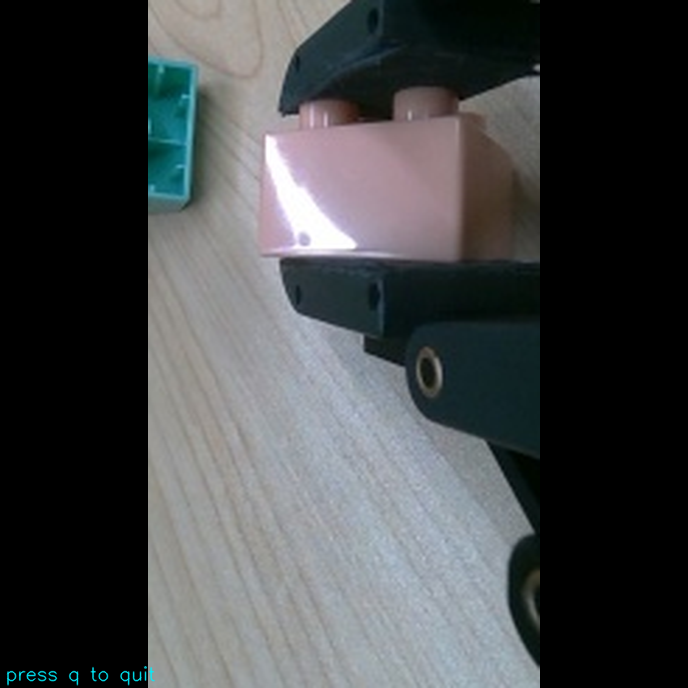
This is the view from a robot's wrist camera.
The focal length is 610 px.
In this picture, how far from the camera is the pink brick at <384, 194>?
8.6 centimeters from the camera.
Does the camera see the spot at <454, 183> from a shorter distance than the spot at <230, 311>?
Yes
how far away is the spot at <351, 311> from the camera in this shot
Maybe 8.2 centimeters.
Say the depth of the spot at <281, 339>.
That's 12.7 centimeters.
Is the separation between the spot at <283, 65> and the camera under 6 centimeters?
No
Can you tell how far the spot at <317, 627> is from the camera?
12.3 centimeters.
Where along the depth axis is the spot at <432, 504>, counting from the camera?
Estimated at 11.4 centimeters.
